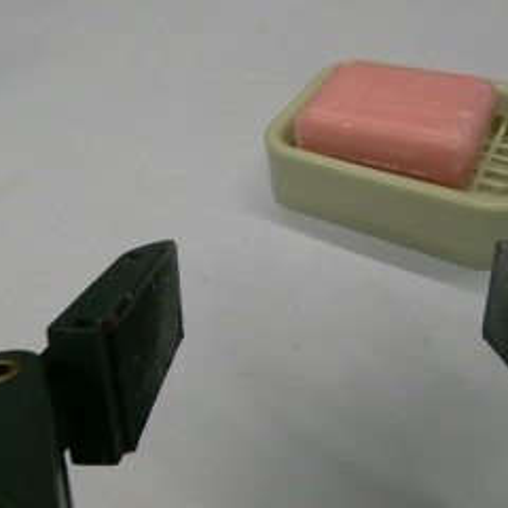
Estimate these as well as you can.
In image terms, the vertical direction the pink soap must move to reach the soap dish at [443, 221] is down.
The direction the pink soap must move sideways to be horizontally centred in the image is left.
